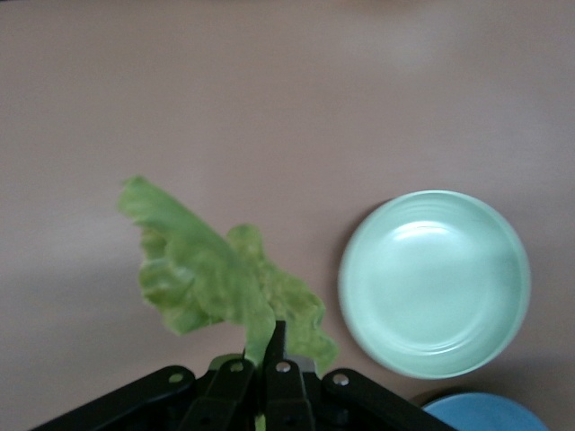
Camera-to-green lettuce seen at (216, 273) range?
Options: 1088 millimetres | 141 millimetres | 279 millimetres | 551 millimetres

141 millimetres

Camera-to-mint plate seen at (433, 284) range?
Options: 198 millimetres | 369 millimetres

369 millimetres

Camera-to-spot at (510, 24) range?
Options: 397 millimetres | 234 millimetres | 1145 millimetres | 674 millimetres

397 millimetres

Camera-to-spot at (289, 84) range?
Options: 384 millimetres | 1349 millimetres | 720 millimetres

384 millimetres

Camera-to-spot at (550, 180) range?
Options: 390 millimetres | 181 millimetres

390 millimetres

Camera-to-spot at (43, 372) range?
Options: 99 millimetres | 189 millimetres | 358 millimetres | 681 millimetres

358 millimetres

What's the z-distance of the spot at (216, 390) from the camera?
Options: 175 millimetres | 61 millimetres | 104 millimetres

104 millimetres

